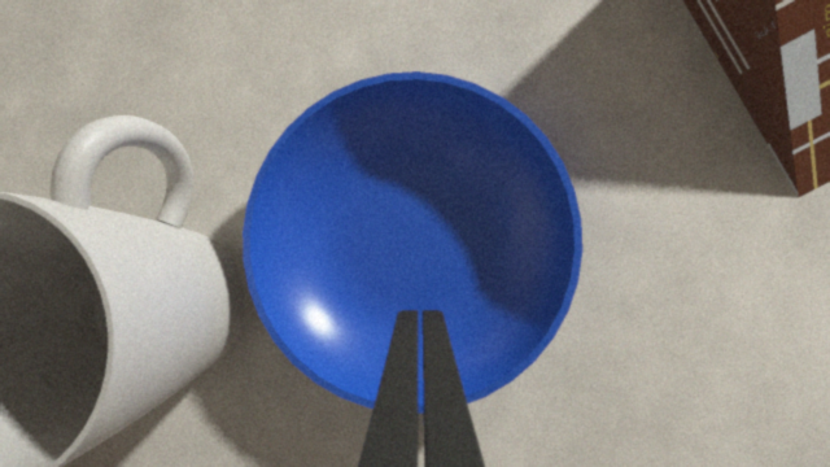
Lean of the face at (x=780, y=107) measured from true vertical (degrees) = 0
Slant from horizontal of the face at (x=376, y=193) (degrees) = 0
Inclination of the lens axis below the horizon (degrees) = 85
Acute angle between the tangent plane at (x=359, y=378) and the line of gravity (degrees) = 37
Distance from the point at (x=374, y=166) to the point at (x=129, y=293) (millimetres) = 108
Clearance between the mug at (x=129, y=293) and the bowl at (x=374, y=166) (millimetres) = 11
